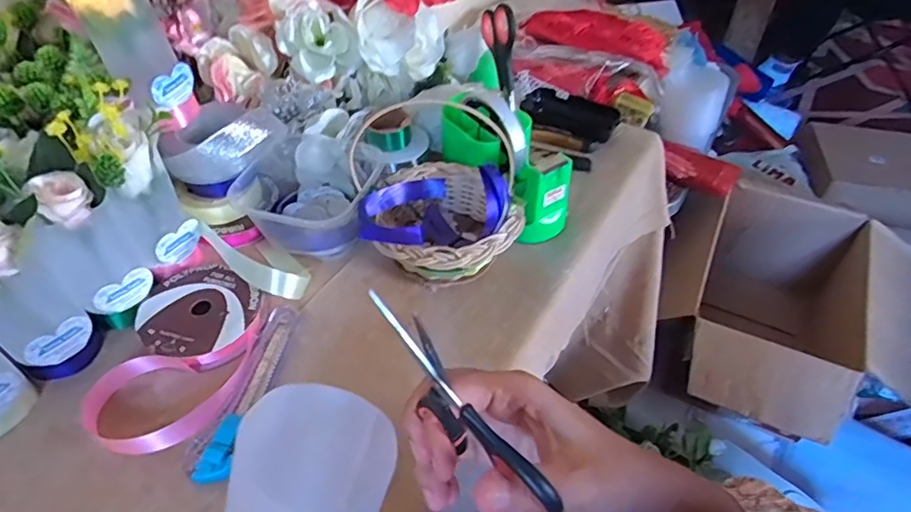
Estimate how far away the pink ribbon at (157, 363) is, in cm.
41.4
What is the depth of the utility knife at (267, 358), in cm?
41.5
